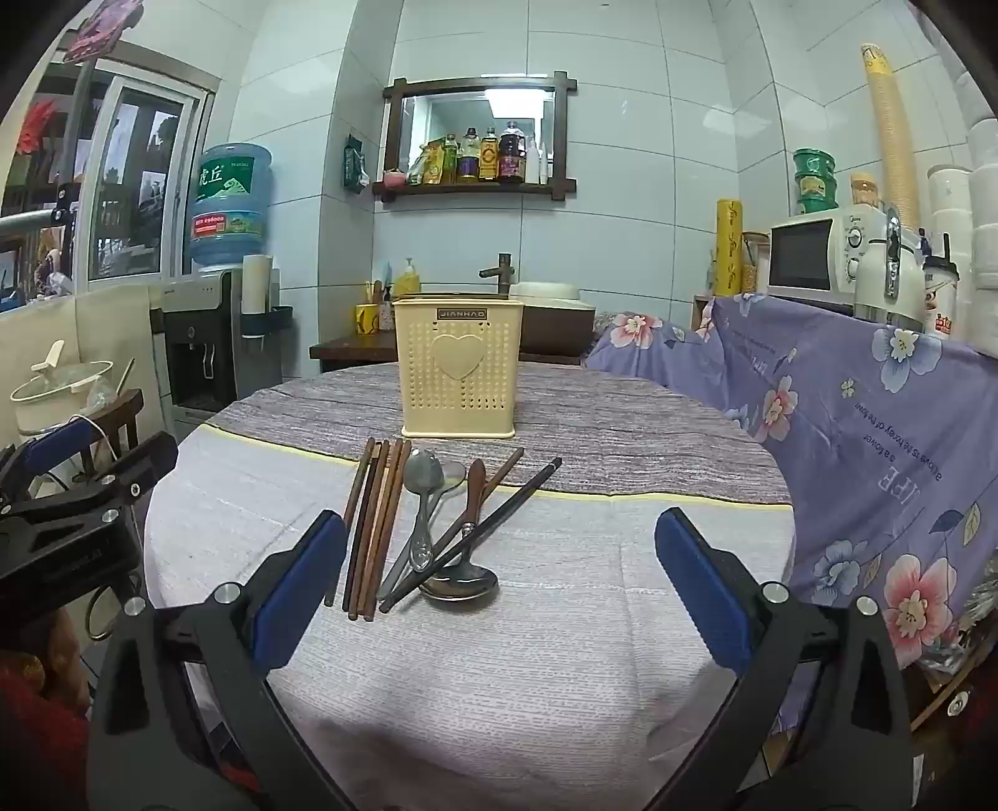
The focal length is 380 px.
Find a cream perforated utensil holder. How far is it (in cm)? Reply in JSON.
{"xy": [459, 344], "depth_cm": 41.1}
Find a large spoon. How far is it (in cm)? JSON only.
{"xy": [462, 581], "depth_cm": 19.9}
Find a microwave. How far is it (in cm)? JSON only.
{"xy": [816, 266], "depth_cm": 68.6}
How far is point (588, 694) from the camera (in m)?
0.139
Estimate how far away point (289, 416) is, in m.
0.486
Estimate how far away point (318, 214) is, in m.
1.002
